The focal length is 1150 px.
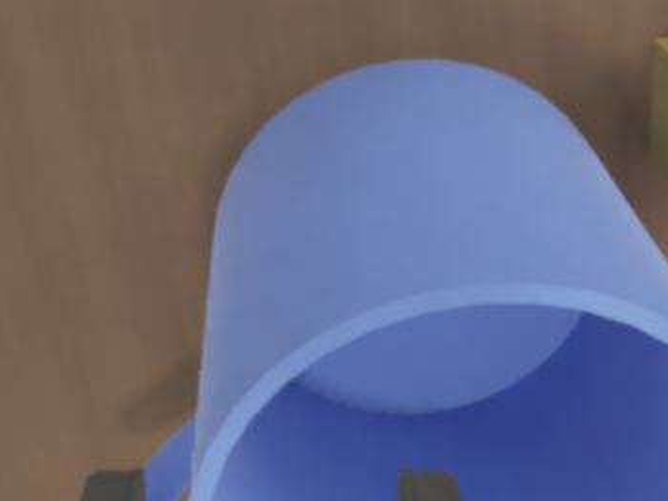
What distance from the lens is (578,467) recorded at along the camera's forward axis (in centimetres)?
23.6

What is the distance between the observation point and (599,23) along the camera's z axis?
0.24 meters

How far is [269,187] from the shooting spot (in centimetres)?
21.2

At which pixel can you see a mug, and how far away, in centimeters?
(500, 398), 27.0 centimeters

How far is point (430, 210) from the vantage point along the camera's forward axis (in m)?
0.17

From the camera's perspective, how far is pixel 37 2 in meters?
0.23

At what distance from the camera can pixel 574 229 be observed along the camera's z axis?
0.17m
